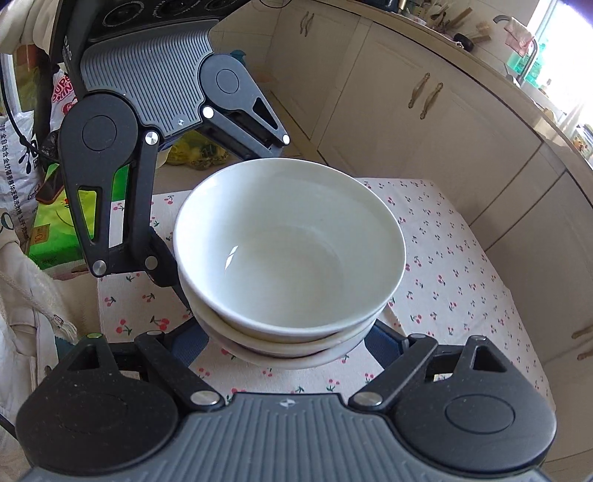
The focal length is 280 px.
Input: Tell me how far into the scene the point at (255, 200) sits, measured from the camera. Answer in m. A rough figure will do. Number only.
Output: 0.15
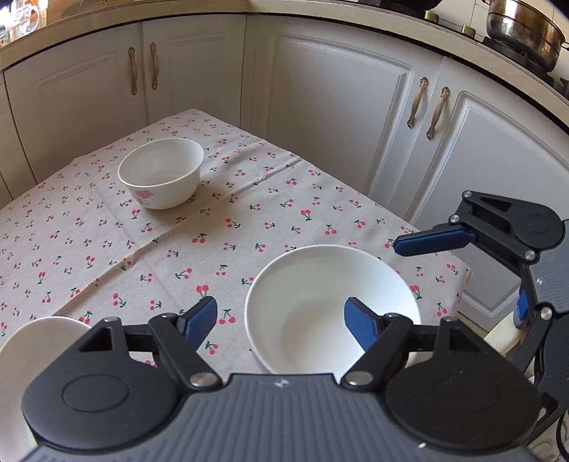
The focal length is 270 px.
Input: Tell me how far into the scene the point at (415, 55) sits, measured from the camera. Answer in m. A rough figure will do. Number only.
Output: 0.44
